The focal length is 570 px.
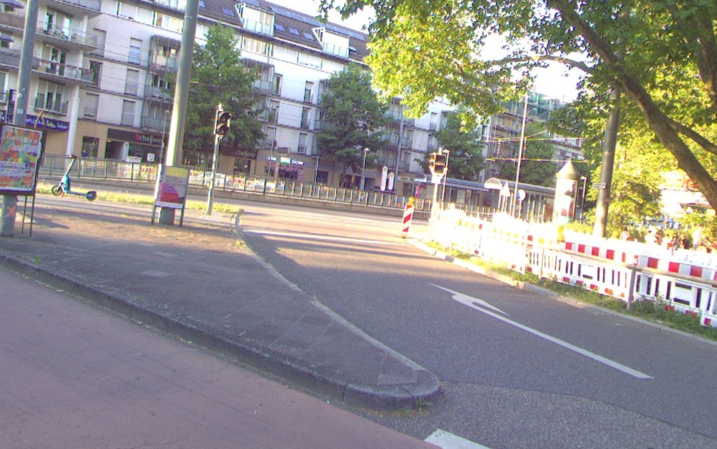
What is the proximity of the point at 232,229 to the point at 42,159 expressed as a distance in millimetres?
6319

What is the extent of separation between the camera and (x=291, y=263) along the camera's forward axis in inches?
419

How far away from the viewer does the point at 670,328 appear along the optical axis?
889cm

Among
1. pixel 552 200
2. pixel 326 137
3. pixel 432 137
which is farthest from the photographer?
pixel 432 137

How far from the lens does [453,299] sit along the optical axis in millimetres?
9126

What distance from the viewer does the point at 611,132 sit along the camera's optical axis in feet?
66.4

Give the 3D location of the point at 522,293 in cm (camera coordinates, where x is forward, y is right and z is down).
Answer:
(1110, 320, 130)

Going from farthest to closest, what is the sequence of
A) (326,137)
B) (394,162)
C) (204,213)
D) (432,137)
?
1. (432,137)
2. (394,162)
3. (326,137)
4. (204,213)

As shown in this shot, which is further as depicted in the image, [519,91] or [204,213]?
[519,91]

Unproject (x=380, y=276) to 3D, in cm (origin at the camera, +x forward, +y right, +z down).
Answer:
(1044, 41, 91)

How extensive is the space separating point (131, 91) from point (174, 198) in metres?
44.5

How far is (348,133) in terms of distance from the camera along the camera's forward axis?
59.2 m

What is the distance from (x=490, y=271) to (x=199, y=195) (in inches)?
797

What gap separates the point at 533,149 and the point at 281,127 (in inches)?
1335

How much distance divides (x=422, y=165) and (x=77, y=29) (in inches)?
1553

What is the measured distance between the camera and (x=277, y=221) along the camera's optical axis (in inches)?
806

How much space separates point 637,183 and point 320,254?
24.2m

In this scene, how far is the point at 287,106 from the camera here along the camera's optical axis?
60.8 meters

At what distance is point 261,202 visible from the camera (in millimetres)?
31979

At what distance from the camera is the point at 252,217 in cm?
2021

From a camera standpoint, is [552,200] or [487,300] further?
[552,200]

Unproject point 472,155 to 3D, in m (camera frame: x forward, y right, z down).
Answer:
(66.63, 13.61, -7.88)

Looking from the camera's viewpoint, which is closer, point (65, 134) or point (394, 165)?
point (65, 134)
